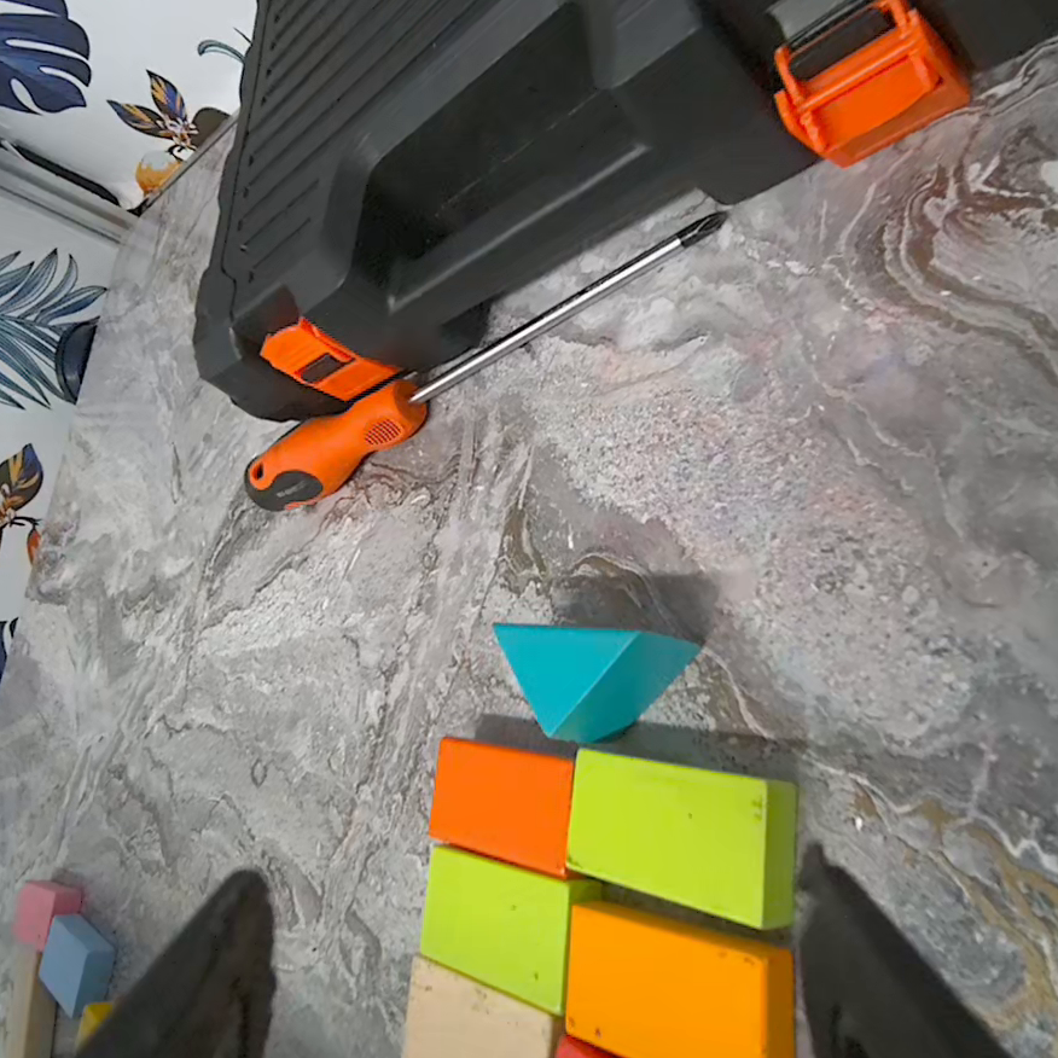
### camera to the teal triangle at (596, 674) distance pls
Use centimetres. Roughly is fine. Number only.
22

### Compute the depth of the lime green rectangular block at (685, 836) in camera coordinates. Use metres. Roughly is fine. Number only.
0.20

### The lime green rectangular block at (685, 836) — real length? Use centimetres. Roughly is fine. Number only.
6

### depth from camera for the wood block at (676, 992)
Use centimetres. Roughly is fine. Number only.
19

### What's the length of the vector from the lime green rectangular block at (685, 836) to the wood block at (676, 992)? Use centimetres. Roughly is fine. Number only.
3

